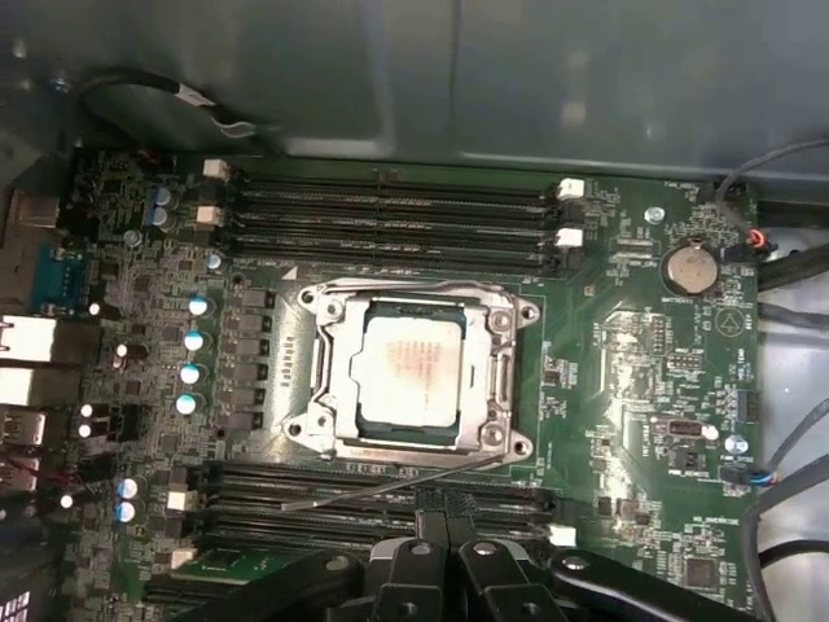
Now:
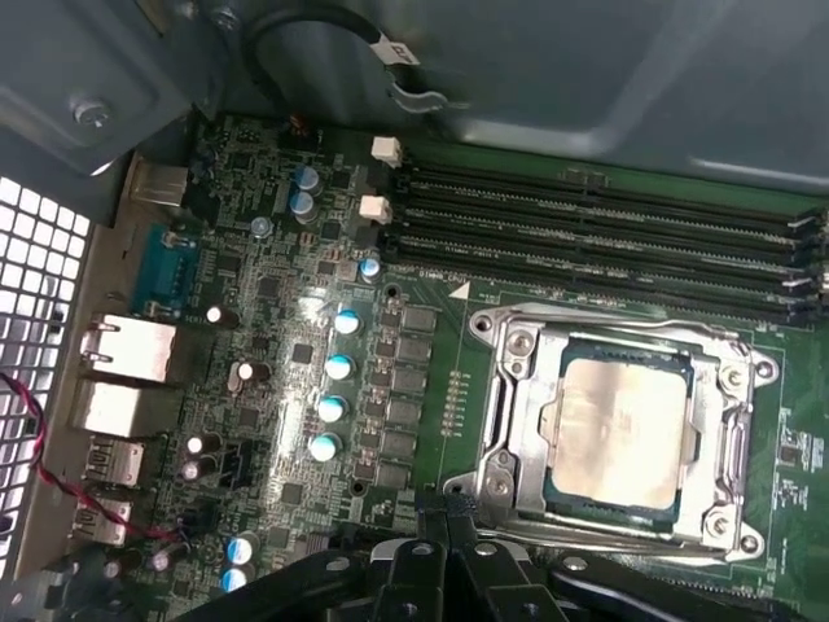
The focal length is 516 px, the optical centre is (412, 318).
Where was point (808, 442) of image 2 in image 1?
[565, 366]
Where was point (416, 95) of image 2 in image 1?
[228, 125]
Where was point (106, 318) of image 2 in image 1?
[4, 317]
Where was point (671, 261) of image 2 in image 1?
[451, 234]
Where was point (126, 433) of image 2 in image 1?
[25, 403]
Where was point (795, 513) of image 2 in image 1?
[557, 422]
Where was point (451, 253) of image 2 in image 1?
[281, 245]
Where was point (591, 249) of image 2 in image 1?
[388, 231]
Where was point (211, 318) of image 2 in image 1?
[92, 312]
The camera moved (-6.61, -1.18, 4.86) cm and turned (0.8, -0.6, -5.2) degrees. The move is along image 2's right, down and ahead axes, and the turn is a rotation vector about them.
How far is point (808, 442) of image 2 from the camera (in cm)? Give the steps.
Match in image 1: (565, 366)
Lens distortion: small
Without the rotation = (565, 366) rotated by (-0.8, 0.6, 5.2) degrees = (566, 387)
Disparity in x = 566 - 808 = -242 px
Pixels from centre = 566 - 412 = 154 px
Depth = (focal length * move right - pixels from centre * move ahead) / disparity = (516 * (-6.61) - 154 * 4.86) / (-242) = (-3410.76 - 748.44) / (-242) = -4159.2 / (-242) = 17.2 cm
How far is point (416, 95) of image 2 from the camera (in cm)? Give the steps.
Match in image 1: (228, 125)
Lens distortion: small
Without the rotation = (228, 125) rotated by (-0.8, 0.6, 5.2) degrees = (253, 118)
Disparity in x = 253 - 416 = -163 px
Pixels from centre = 253 - 412 = -159 px
Depth = (focal length * move right - pixels from centre * move ahead) / disparity = (516 * (-6.61) - (-159) * 4.86) / (-163) = (-3410.76 - (-772.74)) / (-163) = -2638.02 / (-163) = 16.2 cm
